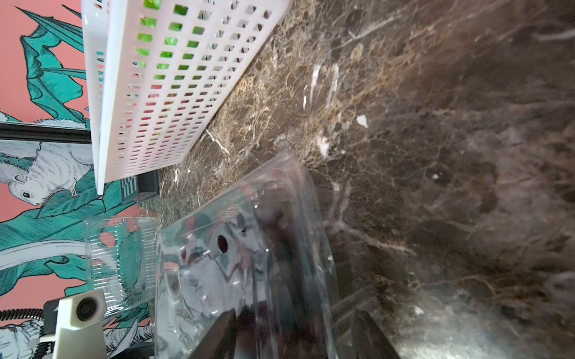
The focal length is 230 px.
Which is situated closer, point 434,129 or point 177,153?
point 434,129

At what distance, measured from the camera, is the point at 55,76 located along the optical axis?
1.665 feet

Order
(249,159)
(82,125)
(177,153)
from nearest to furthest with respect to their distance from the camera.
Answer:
(249,159) → (177,153) → (82,125)

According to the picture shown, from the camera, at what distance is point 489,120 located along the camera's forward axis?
0.300ft

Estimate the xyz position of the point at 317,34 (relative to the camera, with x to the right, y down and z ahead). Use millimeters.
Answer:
(20, -89, 157)

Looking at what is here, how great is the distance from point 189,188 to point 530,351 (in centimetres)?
36.3

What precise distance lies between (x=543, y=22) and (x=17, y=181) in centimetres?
92.4

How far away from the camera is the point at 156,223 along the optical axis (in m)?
0.512

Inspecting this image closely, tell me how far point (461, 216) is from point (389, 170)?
0.037 meters

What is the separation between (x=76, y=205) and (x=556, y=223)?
0.885m

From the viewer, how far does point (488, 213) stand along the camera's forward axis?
0.301ft

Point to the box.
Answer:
(249, 255)

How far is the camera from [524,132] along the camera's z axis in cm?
8.4

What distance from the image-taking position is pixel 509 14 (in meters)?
0.087

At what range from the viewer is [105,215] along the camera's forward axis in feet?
2.241

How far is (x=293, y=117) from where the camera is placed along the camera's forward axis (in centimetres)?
17.7

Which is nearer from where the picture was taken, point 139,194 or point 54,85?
point 139,194

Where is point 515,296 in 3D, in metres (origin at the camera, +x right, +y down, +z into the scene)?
(0.087, 0.041, 0.086)
